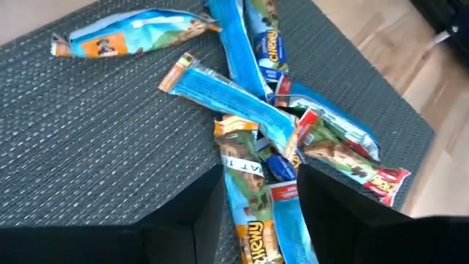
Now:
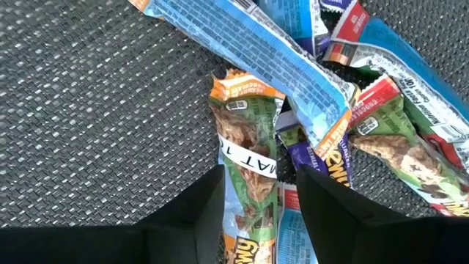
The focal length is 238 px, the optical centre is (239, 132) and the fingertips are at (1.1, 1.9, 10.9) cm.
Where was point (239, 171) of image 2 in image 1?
[240, 175]
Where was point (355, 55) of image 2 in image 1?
[290, 101]
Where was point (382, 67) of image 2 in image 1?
[306, 105]
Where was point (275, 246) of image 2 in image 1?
[273, 226]
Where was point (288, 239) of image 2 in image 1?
[282, 219]
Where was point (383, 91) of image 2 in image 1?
[311, 117]
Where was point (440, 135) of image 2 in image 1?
[351, 139]
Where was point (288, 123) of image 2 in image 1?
[263, 145]
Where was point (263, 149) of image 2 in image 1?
[252, 158]
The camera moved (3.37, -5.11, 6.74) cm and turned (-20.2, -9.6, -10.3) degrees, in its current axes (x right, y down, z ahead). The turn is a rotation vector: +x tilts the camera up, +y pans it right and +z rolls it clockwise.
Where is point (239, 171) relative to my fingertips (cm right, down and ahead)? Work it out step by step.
In image 1: (240, 175)
Lens distortion: small
With the camera's turn undone = (240, 175) rotated by (20.2, 9.6, 10.3) degrees = (280, 94)
Parallax in y = 94 - 171 = -77 px
Pixels from centre = 94 - 132 = -38 px
Depth = (focal length · move down - pixels from centre · move ahead) / parallax = (238 · (-5.11) - (-38) · 6.74) / (-77) = (-1216.18 - (-256.12)) / (-77) = -960.06 / (-77) = 12.5 cm
Right of the camera = (x - centre x) · depth / focal length = (239 - 239) · 12.5 / 238 = 0.0 cm
Down from the camera = (y - centre y) · depth / focal length = (171 - 132) · 12.5 / 238 = 2.0 cm
Offset = (right, down, depth) - fingertips = (0.0, 2.0, 12.5) - (1.1, 1.9, 10.9) = (-1.1, 0.1, 1.6) cm
If I closed now, would that point be between the fingertips? maybe
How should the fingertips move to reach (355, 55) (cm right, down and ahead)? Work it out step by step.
In image 1: (290, 101)
Lens distortion: small
With the camera's turn undone = (290, 101) rotated by (20.2, 9.6, 10.3) degrees = (357, 19)
Parallax in y = 19 - 55 = -36 px
Pixels from centre = 19 - 132 = -113 px
Depth = (focal length · move down - pixels from centre · move ahead) / parallax = (238 · (-5.11) - (-113) · 6.74) / (-36) = (-1216.18 - (-761.62)) / (-36) = -454.56 / (-36) = 12.6 cm
Right of the camera = (x - centre x) · depth / focal length = (355 - 239) · 12.6 / 238 = 6.1 cm
Down from the camera = (y - centre y) · depth / focal length = (55 - 132) · 12.6 / 238 = -4.1 cm
Offset = (right, down, depth) - fingertips = (6.1, -4.1, 12.6) - (1.1, 1.9, 10.9) = (5.0, -6.0, 1.7) cm
If I closed now, would that point be between the fingertips? no
